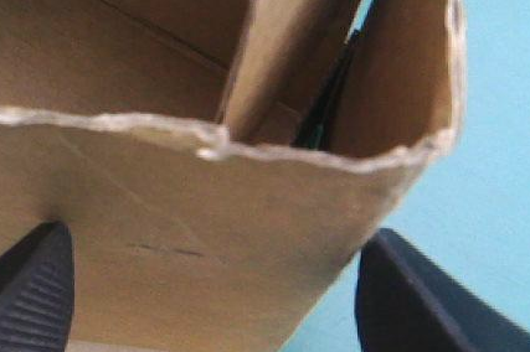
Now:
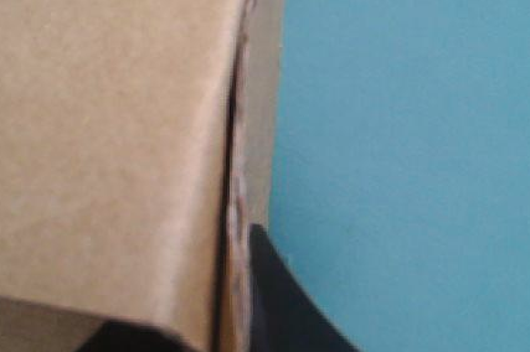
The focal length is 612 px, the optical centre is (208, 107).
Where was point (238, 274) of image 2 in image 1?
moved
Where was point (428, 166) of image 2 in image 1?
out of view
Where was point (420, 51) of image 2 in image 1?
out of view
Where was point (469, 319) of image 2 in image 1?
out of view
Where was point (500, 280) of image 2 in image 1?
out of view
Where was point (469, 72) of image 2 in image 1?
out of view
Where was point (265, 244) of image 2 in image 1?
on the gripper
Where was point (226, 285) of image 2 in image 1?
on the gripper
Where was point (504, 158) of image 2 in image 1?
out of view
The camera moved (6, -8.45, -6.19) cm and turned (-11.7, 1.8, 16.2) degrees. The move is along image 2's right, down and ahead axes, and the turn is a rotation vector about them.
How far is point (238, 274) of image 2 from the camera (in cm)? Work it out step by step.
Same point in image 1: it moved, so can't triangulate
Estimated depth ~ 9.1 cm
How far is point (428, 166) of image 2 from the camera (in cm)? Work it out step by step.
Same point in image 1: out of view, so can't triangulate
Estimated depth ~ 33.0 cm
